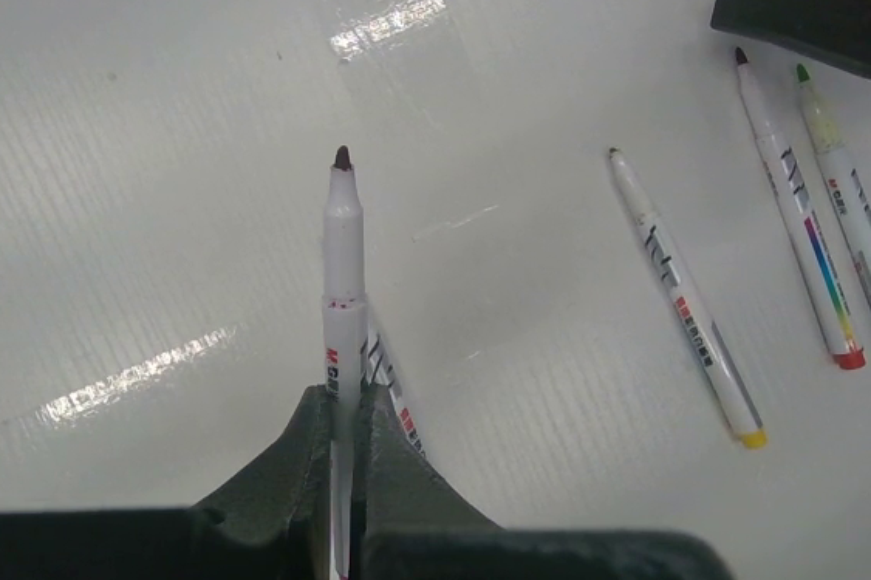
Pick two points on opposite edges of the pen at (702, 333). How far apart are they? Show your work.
Real size ≈ 13.0 cm
Edge pixels: (615, 149), (757, 448)
Size in pixels = √((757 - 615)² + (448 - 149)²) = 331 px
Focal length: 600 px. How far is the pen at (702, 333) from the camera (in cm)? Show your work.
Distance from the camera = focal length × real size / size in pixels = 600 × 13.0 / 331 = 23.6 cm
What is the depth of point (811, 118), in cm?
23.6
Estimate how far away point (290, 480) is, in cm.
9.1
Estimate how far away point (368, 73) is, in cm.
22.4
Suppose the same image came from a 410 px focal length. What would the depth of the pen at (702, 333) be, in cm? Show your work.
Distance from the camera = focal length × real size / size in pixels = 410 × 13.0 / 331 = 16.1 cm
